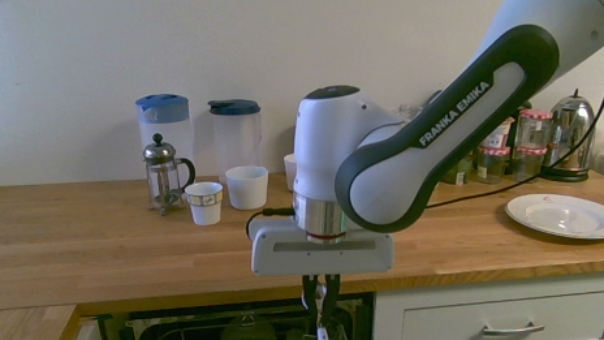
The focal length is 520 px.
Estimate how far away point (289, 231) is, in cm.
70.2
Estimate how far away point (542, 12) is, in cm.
48.1
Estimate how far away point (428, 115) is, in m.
0.510
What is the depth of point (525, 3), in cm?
49.0
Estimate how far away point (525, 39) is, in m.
0.474
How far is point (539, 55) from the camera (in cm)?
47.5
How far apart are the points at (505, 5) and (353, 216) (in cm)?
25.7
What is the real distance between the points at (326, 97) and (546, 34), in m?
0.240
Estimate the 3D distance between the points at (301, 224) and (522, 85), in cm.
31.9
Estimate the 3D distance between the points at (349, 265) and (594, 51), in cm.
38.8
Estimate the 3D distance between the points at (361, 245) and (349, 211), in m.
0.170
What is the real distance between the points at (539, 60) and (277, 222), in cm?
37.1
